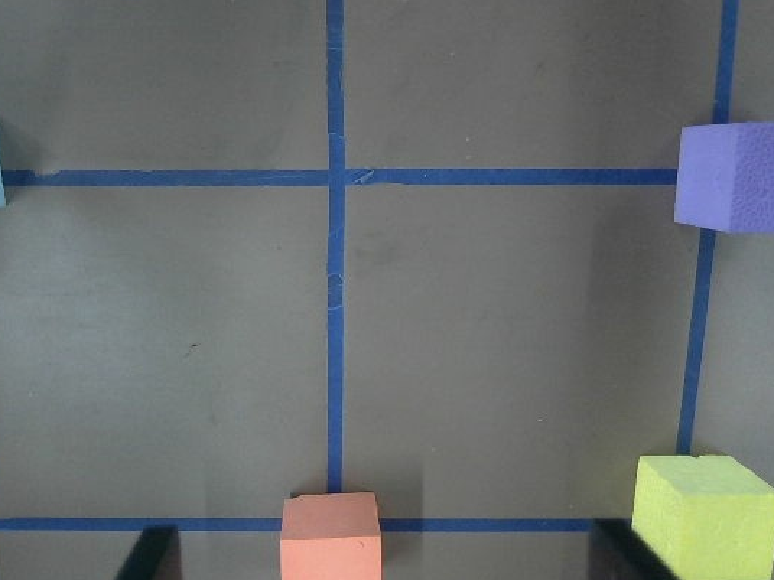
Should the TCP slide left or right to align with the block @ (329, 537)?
I'm going with left.
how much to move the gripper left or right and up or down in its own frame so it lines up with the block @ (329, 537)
Move 1.4 cm left and 11.0 cm down.
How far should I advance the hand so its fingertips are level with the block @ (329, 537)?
Around 23.4 cm forward.
